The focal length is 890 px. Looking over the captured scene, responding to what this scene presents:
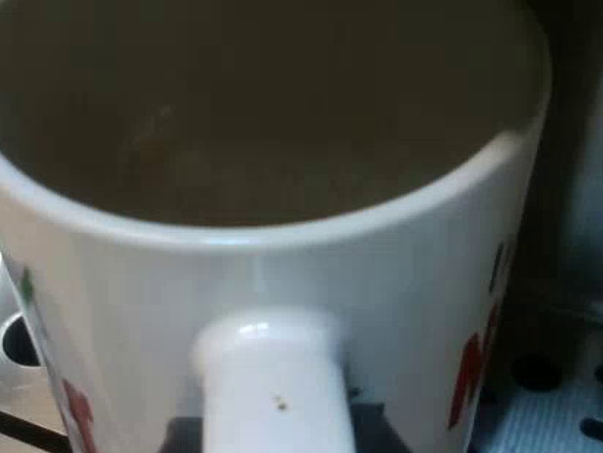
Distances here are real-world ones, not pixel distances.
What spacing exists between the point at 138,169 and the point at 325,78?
3.9cm

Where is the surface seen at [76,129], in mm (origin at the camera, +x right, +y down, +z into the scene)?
(-38, -16, 152)

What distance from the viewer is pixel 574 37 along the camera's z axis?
172mm

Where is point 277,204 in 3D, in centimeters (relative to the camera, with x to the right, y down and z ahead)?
(-0.5, -0.4, 17.6)

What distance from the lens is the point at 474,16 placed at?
0.14m

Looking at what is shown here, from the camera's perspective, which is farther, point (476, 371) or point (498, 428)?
point (498, 428)

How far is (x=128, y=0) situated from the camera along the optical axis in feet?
0.51

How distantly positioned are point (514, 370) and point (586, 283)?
2.6 cm

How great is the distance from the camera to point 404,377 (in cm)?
12.4

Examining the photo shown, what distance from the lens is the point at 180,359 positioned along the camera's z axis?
11.2 cm

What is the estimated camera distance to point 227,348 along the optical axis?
104 mm

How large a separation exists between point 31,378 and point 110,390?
0.298 feet

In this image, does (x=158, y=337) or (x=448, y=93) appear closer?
(x=158, y=337)

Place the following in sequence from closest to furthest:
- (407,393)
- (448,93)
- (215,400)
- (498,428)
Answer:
(215,400), (407,393), (448,93), (498,428)

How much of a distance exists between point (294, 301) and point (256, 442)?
0.066 feet

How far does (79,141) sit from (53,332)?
43 millimetres

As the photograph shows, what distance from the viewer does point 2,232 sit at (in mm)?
117

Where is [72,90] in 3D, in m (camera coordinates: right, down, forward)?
(-0.038, -0.023, 0.150)

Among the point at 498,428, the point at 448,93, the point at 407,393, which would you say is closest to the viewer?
the point at 407,393

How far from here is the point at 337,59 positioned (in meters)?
0.17

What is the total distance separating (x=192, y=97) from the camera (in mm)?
169

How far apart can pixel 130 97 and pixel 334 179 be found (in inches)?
1.62
